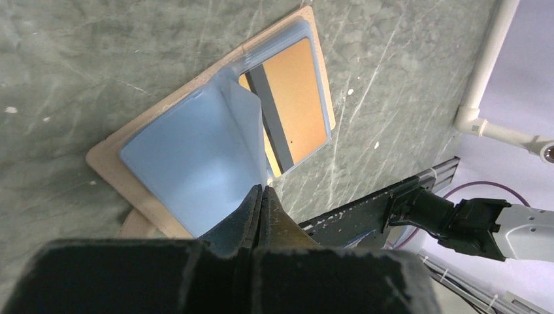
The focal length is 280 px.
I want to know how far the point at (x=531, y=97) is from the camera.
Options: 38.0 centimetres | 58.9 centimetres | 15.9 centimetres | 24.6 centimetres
58.9 centimetres
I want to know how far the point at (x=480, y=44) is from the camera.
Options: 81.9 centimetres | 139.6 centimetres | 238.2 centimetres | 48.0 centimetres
48.0 centimetres
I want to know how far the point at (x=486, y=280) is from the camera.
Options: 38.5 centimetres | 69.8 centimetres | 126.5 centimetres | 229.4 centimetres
69.8 centimetres
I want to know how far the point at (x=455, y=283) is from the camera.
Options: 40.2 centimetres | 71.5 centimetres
71.5 centimetres
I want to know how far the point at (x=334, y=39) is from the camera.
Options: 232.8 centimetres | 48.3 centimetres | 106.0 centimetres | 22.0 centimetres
22.0 centimetres
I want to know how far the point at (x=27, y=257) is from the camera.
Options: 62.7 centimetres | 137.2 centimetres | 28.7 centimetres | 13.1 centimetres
13.1 centimetres
